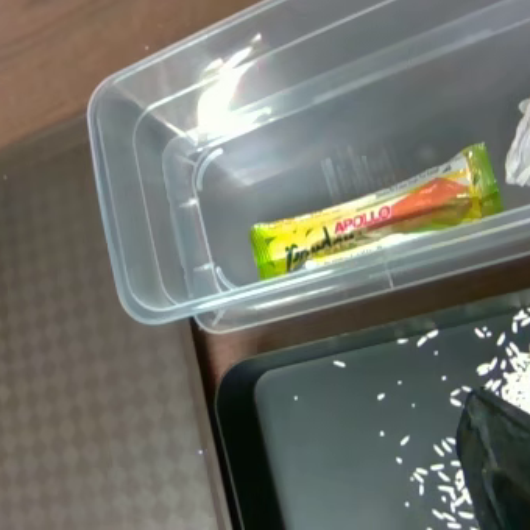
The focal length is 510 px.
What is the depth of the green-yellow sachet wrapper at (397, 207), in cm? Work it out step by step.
Physical size ≈ 13.3 cm
Edges: (255, 255), (493, 176)
Apparent size = √((493 − 255)² + (255 − 176)²) = 251 px
Distance from the camera = focal length × physical size ÷ apparent size = 510 × 13.3 ÷ 251 = 27.0 cm
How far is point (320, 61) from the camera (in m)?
0.295
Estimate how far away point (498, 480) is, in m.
0.085
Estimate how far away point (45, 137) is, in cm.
40.5
